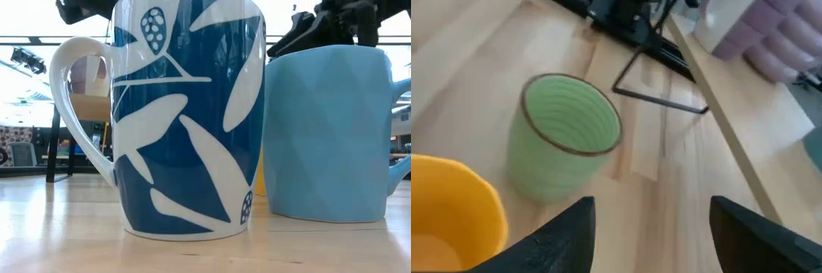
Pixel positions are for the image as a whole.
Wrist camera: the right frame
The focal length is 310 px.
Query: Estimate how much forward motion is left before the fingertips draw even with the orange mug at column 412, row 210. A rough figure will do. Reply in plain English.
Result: The approach-axis offset between the TCP and the orange mug at column 412, row 210 is 8 centimetres.
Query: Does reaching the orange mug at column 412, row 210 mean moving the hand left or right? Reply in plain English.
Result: Relative to the end effector, the orange mug at column 412, row 210 falls on the left.
